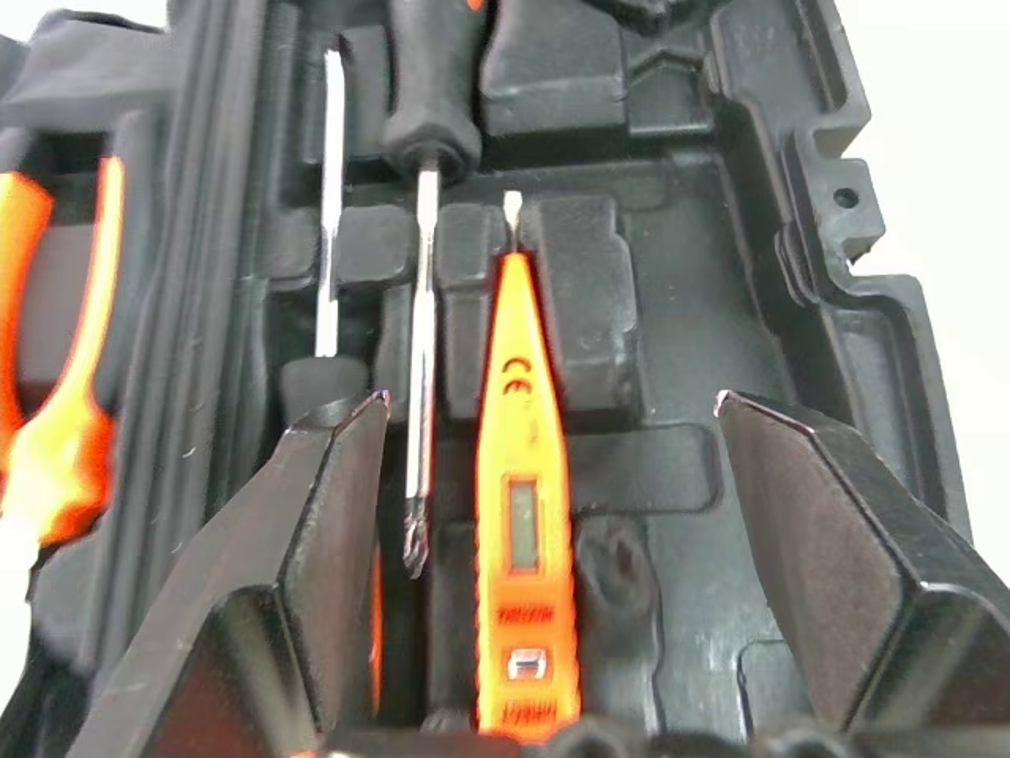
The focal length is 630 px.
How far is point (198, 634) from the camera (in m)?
0.062
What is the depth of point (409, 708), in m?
0.114
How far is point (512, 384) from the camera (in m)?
0.118
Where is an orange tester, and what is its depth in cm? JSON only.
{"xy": [524, 539], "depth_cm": 10.7}
